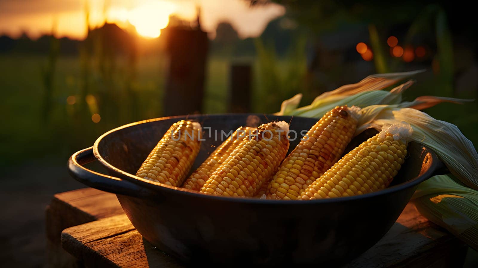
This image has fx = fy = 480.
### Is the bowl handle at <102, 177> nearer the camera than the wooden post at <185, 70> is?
yes

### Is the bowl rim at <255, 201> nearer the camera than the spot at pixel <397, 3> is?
yes

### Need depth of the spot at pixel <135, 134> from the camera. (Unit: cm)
78.6

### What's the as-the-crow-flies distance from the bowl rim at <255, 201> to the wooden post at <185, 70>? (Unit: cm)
127.2

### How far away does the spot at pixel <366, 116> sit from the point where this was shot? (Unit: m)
0.830

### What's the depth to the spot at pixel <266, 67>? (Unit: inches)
91.2

